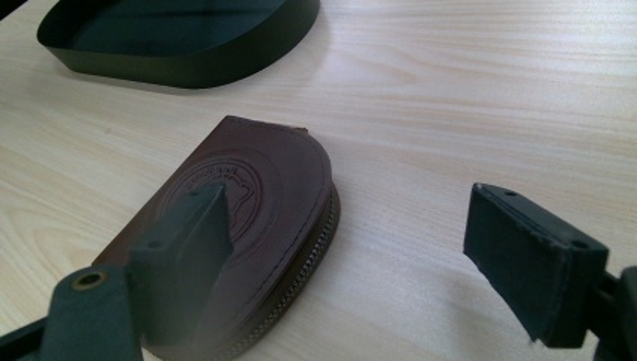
Q: depth from camera for the brown leather pouch near (247, 218)
Use a full sentence.
A: Relative to the camera, the brown leather pouch near (247, 218) sits at a depth of 13.7 cm.
Q: Which one is closer to the lens, pixel (245, 146) or pixel (334, 59), in this image? Use a full sentence.
A: Comparing pixel (245, 146) and pixel (334, 59), the smaller distance from the camera belongs to pixel (245, 146).
Q: Tell me how far into the scene pixel (440, 241) sits, measured from the camera. Use a full sentence.
A: Relative to the camera, pixel (440, 241) sits at a depth of 13.9 cm.
